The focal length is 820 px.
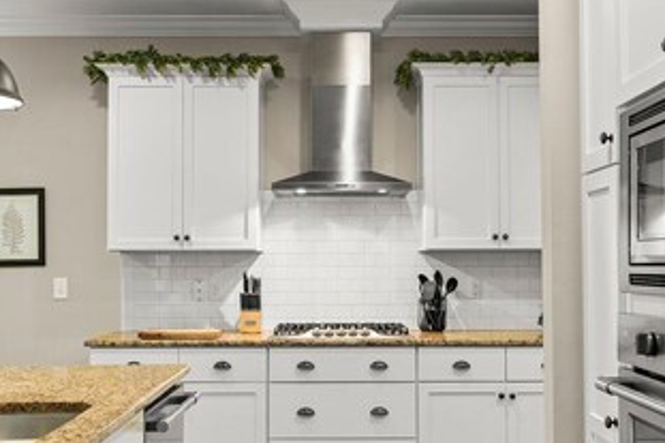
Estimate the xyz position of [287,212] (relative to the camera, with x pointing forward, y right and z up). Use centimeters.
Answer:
(488, -27, 5)

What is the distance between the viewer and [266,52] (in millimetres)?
4913

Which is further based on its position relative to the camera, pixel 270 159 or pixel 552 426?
pixel 270 159

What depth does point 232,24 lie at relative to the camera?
191 inches

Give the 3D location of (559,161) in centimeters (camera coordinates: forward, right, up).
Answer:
(241, 67, 17)

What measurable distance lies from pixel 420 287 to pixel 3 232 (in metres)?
2.48

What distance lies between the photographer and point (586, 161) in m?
2.31

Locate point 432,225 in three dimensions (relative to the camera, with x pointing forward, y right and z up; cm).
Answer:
(461, 57, -3)

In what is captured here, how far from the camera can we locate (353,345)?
417 cm

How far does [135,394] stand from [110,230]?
239 centimetres

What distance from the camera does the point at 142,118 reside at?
4.55 m

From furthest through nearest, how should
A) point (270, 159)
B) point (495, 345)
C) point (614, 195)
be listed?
point (270, 159) > point (495, 345) > point (614, 195)

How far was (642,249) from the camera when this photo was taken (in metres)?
1.84

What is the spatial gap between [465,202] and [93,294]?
2.23 m

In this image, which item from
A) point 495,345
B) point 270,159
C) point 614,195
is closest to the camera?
point 614,195

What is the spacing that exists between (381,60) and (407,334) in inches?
65.6

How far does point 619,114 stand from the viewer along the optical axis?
2.03 m

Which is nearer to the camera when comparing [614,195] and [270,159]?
[614,195]

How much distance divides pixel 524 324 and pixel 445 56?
1611mm

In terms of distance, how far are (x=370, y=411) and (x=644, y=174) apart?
8.53ft

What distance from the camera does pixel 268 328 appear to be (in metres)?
4.77

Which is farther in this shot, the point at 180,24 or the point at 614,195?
the point at 180,24

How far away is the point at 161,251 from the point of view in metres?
4.59
